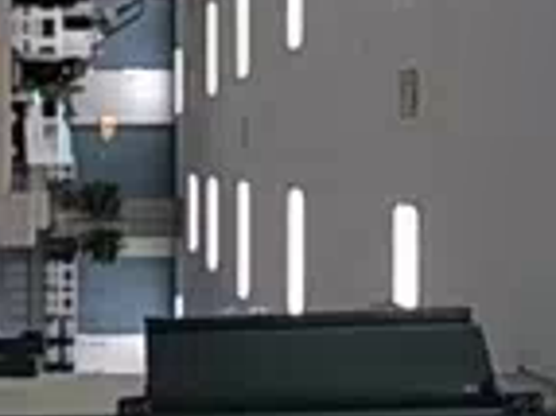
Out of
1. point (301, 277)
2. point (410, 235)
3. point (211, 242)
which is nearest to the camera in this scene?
point (410, 235)

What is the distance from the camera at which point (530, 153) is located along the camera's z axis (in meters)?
3.385

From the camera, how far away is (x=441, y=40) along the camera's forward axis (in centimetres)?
408.1

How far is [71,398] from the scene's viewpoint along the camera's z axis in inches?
102.93

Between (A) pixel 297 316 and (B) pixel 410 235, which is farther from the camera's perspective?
(B) pixel 410 235

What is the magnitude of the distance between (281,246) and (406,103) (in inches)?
111.19

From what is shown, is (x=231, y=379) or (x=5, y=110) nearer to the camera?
(x=231, y=379)

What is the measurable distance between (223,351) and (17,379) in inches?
43.05

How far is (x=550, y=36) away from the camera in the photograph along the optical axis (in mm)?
3218

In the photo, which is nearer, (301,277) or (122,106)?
(301,277)

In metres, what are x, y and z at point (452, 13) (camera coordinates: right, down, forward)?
(0.755, -0.876, 3.954)

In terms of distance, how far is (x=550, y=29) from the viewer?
3216 millimetres

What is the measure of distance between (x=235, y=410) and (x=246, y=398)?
3.8cm

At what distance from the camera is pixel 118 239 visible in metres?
10.886

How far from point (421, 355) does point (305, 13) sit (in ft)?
15.542

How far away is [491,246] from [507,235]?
0.439 ft

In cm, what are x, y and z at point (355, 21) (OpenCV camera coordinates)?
(44.1, -112.7, 520.4)

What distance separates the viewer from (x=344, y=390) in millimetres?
1793

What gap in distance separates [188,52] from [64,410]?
28.658 feet

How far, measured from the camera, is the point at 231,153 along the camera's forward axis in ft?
29.878

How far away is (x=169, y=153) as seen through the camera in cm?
1100.9

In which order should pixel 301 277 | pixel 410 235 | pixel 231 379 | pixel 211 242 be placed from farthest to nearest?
pixel 211 242 > pixel 301 277 > pixel 410 235 > pixel 231 379

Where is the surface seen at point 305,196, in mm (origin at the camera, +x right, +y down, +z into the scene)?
(168, -91, 6423)
